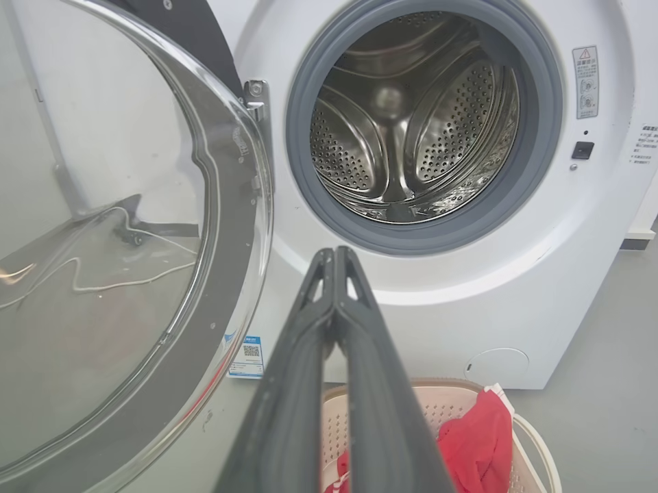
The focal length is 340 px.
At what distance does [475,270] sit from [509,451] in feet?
0.81

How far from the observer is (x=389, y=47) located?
0.67 meters

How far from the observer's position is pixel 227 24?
35.1 cm

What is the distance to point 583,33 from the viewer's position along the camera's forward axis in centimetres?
34.0

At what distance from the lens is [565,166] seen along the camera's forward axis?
1.379ft

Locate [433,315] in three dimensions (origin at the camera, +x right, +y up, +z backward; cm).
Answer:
(16.9, -11.1, -53.8)

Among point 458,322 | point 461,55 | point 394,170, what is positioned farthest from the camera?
point 394,170

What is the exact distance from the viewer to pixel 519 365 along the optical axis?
59.3 centimetres

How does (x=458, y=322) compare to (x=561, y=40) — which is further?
(x=458, y=322)

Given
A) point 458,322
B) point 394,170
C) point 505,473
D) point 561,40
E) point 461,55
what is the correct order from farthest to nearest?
point 394,170
point 461,55
point 458,322
point 505,473
point 561,40

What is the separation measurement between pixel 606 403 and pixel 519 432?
0.22m

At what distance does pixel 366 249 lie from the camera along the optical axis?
50.5 centimetres

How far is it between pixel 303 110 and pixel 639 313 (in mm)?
1019

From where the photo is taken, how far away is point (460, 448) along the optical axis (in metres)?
0.47

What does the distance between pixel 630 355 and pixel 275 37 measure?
969mm

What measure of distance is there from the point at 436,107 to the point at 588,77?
40.8cm

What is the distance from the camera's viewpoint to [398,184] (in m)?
0.86

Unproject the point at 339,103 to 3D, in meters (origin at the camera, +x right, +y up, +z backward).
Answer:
(0.024, 0.324, -0.750)

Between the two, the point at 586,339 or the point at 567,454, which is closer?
the point at 567,454

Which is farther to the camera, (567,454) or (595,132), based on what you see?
(567,454)

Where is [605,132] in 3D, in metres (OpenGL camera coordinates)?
(0.346, 0.143, -0.391)

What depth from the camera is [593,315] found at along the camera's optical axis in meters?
0.83

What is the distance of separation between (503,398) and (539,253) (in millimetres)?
214
